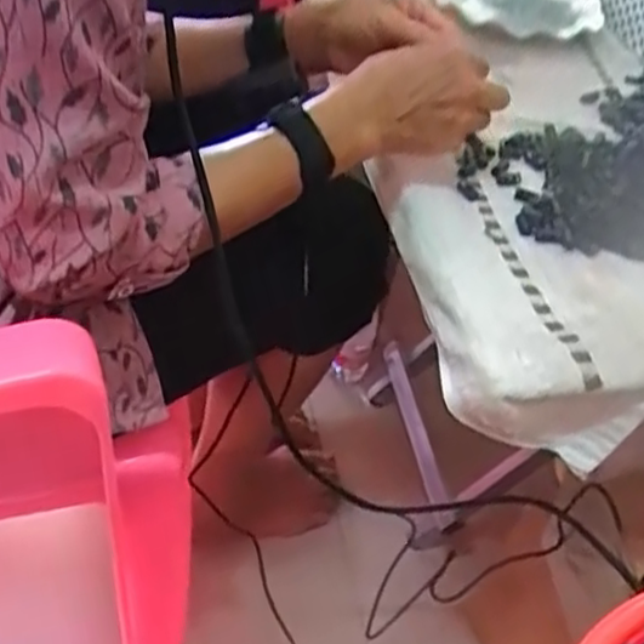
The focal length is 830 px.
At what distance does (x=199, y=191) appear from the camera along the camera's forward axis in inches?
19.80

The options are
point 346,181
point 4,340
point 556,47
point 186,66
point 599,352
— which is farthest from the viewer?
point 556,47

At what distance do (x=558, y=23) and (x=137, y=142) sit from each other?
578mm

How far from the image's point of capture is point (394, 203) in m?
0.64

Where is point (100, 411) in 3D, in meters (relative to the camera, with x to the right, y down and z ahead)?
(-0.133, 0.054, 0.490)

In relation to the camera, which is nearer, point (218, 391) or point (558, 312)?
point (558, 312)

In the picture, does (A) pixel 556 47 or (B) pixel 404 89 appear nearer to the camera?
(B) pixel 404 89

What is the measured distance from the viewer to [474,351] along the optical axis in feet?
1.69

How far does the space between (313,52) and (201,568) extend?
55.7 centimetres

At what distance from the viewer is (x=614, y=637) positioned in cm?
35.7

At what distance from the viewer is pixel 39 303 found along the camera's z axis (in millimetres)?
515

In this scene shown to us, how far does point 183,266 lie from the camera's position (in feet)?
1.74

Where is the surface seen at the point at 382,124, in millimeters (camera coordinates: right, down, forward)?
(41, -135, 567)

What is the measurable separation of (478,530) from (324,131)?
558 mm

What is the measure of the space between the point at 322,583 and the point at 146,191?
1.907 feet

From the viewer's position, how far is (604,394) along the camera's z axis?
51.3 centimetres

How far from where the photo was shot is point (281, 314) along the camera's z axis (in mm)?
649

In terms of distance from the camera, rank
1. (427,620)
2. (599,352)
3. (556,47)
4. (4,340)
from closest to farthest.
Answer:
(4,340) → (599,352) → (556,47) → (427,620)

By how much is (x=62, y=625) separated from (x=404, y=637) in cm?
40.6

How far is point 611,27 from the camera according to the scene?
877 millimetres

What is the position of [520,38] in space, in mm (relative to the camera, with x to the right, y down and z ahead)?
(198, -283, 837)

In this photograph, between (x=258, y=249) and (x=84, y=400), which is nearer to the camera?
(x=84, y=400)

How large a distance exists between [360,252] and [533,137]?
190 mm
